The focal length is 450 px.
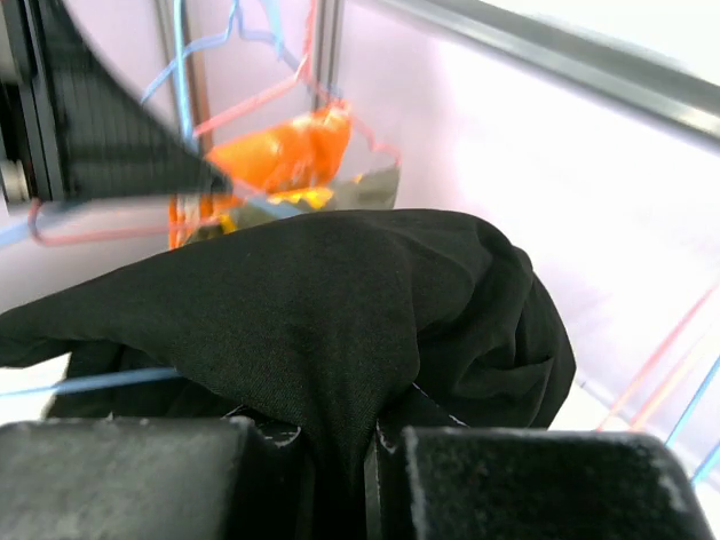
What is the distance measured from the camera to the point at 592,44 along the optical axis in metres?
0.227

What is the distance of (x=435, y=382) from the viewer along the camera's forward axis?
12.8 centimetres

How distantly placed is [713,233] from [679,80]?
0.376m

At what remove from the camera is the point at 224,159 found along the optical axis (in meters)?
0.475

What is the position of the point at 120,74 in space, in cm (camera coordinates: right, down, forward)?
(-29.1, -23.7, 54.0)

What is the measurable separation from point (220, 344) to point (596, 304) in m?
0.651

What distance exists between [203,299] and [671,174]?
56.2 centimetres

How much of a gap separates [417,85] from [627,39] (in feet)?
0.971

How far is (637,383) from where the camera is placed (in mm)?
636

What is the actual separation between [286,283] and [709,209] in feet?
1.825

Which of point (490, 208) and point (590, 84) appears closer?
point (590, 84)

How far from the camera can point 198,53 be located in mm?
554

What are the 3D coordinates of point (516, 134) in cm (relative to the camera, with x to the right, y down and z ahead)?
(21.2, -18.3, 60.7)

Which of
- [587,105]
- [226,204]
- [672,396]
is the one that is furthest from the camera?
[672,396]

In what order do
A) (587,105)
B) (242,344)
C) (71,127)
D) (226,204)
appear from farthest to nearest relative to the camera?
(587,105) > (226,204) > (71,127) > (242,344)

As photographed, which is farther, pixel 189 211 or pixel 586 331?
pixel 586 331

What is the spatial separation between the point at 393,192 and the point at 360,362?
1.559 ft

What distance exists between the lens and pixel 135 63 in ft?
1.781

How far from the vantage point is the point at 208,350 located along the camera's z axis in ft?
0.294

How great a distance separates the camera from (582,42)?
0.754 ft

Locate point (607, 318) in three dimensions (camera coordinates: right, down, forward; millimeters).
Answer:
(348, 68, 628)

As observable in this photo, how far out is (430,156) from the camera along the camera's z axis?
731 millimetres
